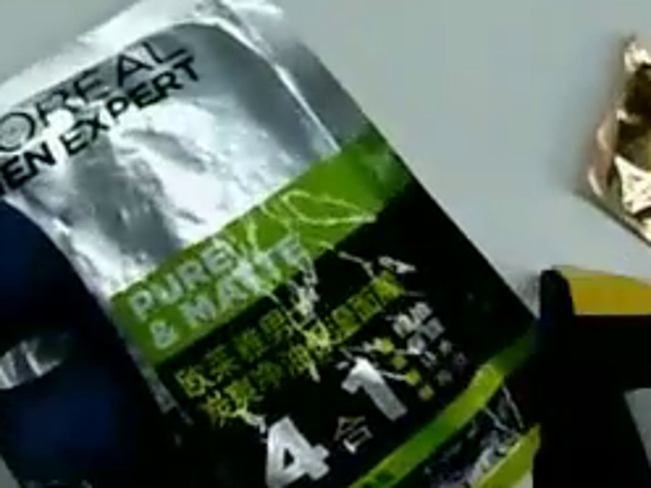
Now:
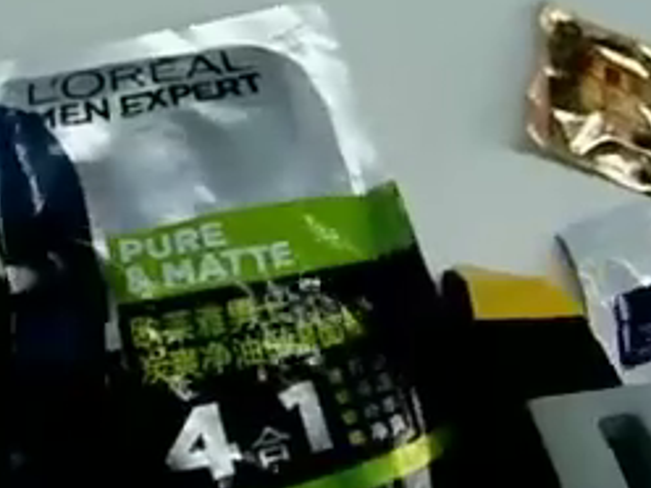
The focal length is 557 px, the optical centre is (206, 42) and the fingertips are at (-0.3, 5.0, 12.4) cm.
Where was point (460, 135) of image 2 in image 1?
[522, 170]
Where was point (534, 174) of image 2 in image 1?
[585, 223]
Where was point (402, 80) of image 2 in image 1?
[471, 91]
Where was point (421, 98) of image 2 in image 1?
[486, 115]
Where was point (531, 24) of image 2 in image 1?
[613, 61]
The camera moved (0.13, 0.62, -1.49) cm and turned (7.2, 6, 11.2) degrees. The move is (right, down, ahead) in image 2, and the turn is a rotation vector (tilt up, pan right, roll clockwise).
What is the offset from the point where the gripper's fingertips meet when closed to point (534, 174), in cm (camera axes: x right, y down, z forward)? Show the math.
In image 1: (585, 223)
Lens distortion: large, but it mostly cancels out here
Corrected for the turn = (585, 223) rotated by (-7.2, -6, -11.2) degrees = (551, 217)
Parallax in y = 217 - 174 = 43 px
Pixels from centre = 217 - 42 = 175 px
Depth = (focal length · move down - pixels from centre · move ahead) / parallax = (557 · 0.62 - 175 · (-1.49)) / 43 = (345.34 - (-260.75)) / 43 = 606.09 / 43 = 14.1 cm
Right of the camera ≈ 9.7 cm
Down from the camera ≈ 3.9 cm
Offset = (right, down, depth) - fingertips = (9.7, 3.9, 14.1) - (-0.3, 5.0, 12.4) = (10.0, -1.1, 1.7) cm
If I closed now, would that point be between the fingertips? no
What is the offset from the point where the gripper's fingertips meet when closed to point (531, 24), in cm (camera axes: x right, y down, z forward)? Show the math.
In image 1: (613, 61)
Lens distortion: too large to triangulate
Estimated depth ≈ 16.7 cm
Right of the camera ≈ 11.1 cm
Down from the camera ≈ -0.6 cm
Offset = (right, down, depth) - fingertips = (11.1, -0.6, 16.7) - (-0.3, 5.0, 12.4) = (11.4, -5.6, 4.3) cm
If I closed now, would that point be between the fingertips? no
